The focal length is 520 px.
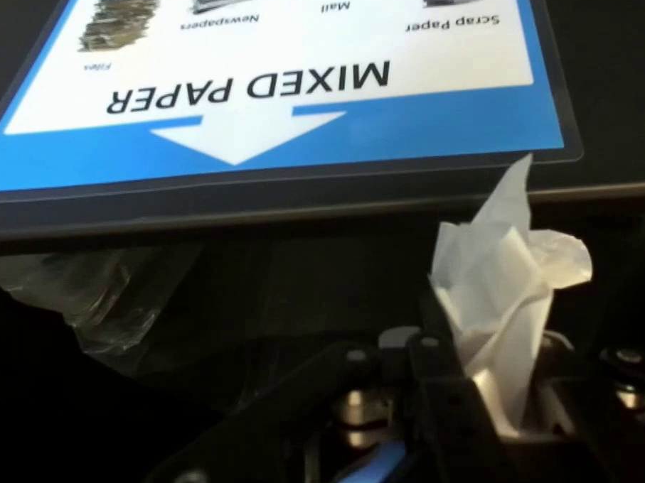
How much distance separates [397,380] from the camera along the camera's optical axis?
11.9cm

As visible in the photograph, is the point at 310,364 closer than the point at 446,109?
Yes

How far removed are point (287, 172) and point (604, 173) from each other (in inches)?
4.97

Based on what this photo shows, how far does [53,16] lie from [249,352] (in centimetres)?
37.2

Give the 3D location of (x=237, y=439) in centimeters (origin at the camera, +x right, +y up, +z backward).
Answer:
(-1.5, -3.5, -9.3)

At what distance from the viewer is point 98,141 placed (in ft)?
0.851

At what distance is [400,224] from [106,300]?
0.246 meters

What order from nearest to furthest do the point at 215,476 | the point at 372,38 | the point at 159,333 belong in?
1. the point at 215,476
2. the point at 372,38
3. the point at 159,333

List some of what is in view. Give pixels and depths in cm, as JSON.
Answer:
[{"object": "glossy blue-and-white label", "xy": [437, 124], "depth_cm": 22.1}, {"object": "crumpled paper", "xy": [497, 288], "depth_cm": 13.3}, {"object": "bin", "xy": [309, 273], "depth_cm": 62.5}]

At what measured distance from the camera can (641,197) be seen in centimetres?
19.0

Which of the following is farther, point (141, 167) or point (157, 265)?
point (157, 265)

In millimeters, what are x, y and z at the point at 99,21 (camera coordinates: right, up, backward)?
(-131, 130, -320)

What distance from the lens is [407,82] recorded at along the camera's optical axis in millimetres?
239

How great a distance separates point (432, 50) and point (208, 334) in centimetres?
35.6

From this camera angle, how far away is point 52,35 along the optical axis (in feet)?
1.051

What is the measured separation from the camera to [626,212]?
0.649 ft

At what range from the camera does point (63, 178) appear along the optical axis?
25.0cm

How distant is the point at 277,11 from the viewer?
29.0cm
